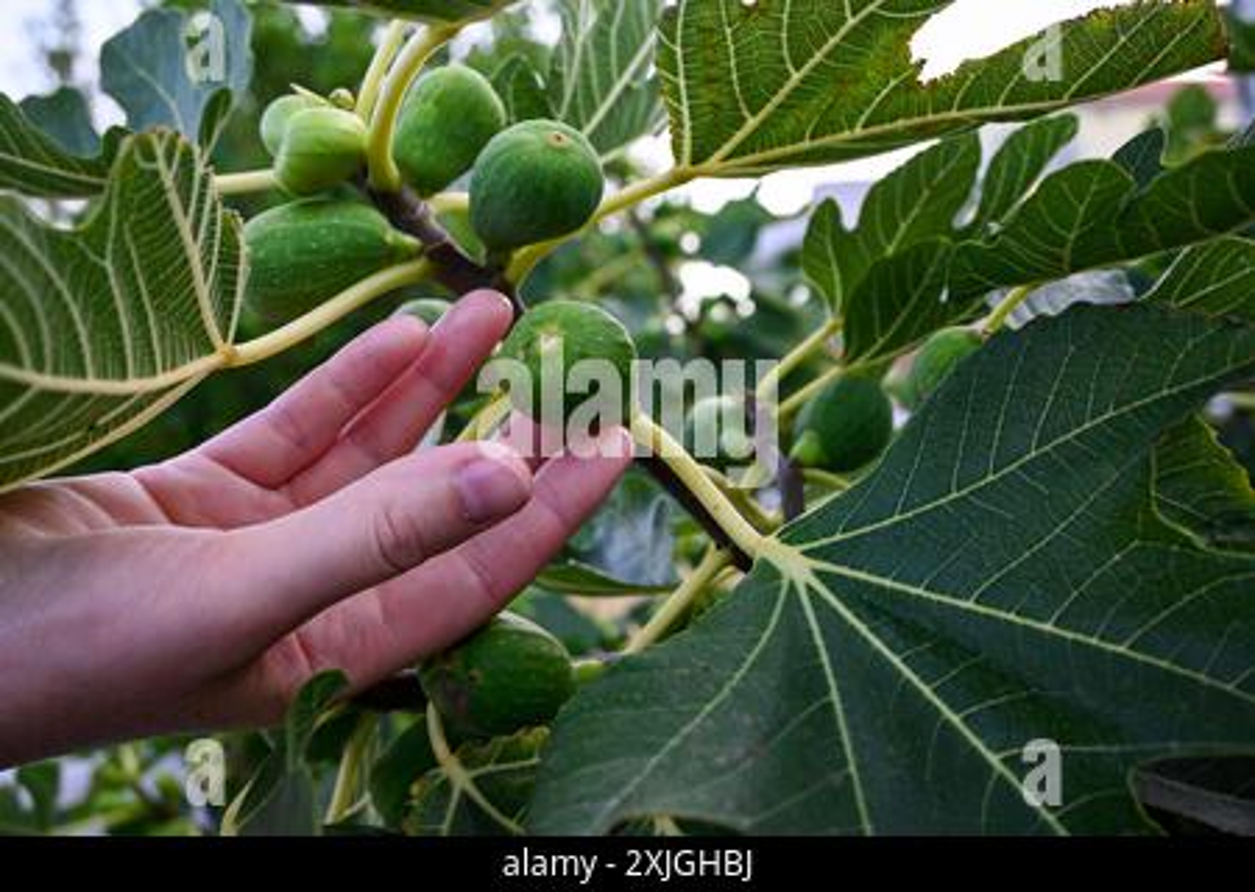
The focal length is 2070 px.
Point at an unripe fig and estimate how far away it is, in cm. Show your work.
Position in the image: (316, 255)
Opposite edges: (249, 277), (394, 229)
Span in pixels = sqrt((394 - 249)^2 + (277 - 229)^2) = 153 px
Physical span: about 4.2 cm
Depth = focal length * physical span / span in pixels = 2070 * 4.2 / 153 = 56.8 cm
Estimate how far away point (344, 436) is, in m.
0.656
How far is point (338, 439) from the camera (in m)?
0.655
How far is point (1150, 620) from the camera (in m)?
0.501
